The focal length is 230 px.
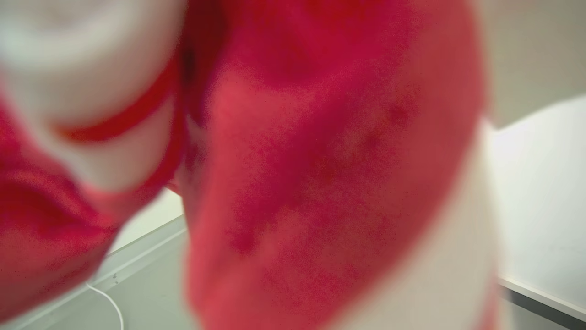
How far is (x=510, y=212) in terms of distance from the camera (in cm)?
49.7

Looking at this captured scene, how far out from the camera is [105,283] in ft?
1.97

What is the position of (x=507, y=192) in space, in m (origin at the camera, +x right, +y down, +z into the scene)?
(0.486, 0.020, 0.485)

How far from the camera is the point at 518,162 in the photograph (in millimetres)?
449

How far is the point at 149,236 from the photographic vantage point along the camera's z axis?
68.2 centimetres

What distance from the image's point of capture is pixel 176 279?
0.69m

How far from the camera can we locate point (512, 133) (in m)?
0.43

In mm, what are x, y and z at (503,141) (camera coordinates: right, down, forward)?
(445, -88, 452)

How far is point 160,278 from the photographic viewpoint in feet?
2.20

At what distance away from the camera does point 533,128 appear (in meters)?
0.41

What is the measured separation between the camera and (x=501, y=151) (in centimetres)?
46.1

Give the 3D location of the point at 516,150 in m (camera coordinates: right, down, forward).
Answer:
(0.465, -0.068, 0.442)
